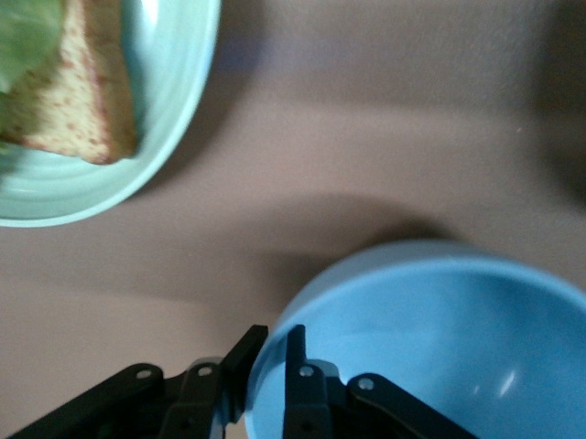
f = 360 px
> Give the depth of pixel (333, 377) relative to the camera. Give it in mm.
125mm.
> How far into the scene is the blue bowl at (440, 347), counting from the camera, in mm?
It's 181mm away.
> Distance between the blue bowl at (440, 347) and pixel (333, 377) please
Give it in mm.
Somewhere around 83mm.
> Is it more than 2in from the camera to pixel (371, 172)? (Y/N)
Y
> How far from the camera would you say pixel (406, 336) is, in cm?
Looks like 18.1cm.
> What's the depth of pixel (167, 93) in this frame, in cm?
Its depth is about 13.1cm.
